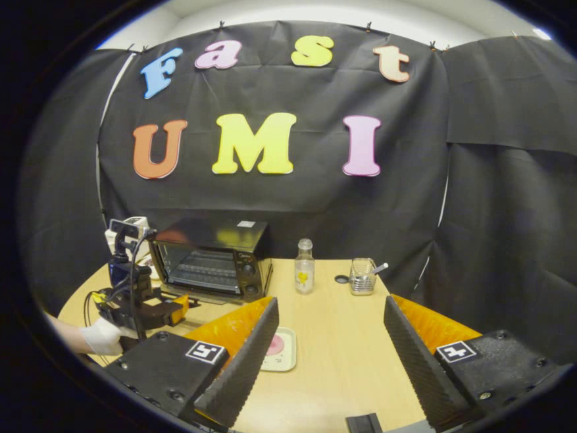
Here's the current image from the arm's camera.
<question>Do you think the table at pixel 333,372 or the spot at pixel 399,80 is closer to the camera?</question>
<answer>the table at pixel 333,372</answer>
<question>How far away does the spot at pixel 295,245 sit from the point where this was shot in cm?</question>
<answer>92.3 centimeters</answer>
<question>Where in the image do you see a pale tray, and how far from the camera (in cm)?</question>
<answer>289,360, 35.8 centimeters</answer>
